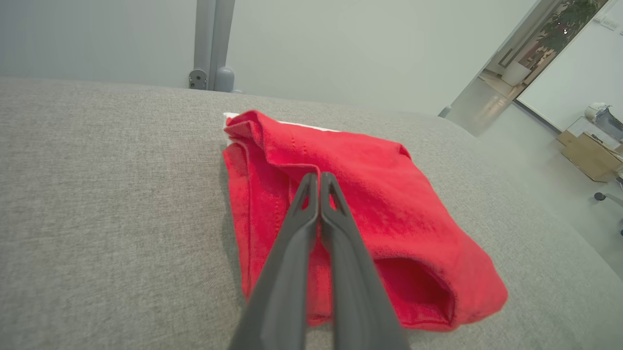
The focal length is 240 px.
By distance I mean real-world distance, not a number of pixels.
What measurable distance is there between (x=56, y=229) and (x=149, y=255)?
4.7 centimetres

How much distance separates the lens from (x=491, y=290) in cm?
12.4

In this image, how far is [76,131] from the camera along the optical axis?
15.7 cm

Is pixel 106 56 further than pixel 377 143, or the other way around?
pixel 106 56

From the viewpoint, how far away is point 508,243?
252 mm

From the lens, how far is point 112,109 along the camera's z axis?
18.7cm

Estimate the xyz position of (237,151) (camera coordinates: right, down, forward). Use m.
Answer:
(-0.047, -0.010, 0.153)

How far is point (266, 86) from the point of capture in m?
0.63

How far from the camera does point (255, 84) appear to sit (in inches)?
24.08

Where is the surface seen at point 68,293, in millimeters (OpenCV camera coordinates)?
(-106, 55, 98)

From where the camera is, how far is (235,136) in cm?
15.3

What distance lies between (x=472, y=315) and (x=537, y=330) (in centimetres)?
14.4

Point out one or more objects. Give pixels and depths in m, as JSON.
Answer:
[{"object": "red cloth", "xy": [390, 203], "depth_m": 0.117}]

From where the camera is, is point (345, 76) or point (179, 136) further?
point (345, 76)

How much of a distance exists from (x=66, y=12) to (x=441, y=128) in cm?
67.5

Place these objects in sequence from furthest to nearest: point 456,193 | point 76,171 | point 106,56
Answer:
point 106,56 > point 456,193 > point 76,171

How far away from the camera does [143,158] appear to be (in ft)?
0.52

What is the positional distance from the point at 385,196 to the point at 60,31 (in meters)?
0.58
